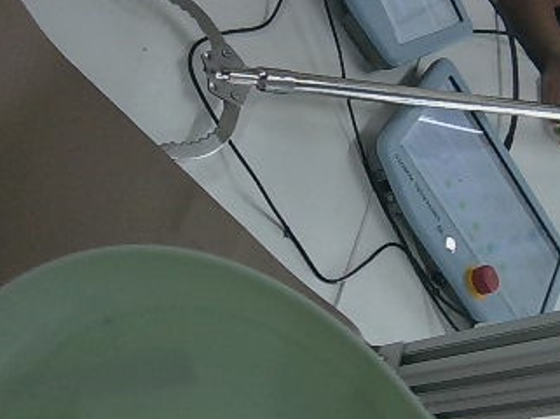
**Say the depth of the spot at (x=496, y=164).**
34.6 inches

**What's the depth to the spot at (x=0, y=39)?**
15.3 inches

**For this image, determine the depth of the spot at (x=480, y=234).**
33.1 inches

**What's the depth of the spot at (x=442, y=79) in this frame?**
34.7 inches

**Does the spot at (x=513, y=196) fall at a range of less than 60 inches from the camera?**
Yes

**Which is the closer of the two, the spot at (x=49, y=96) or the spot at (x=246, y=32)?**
The spot at (x=49, y=96)

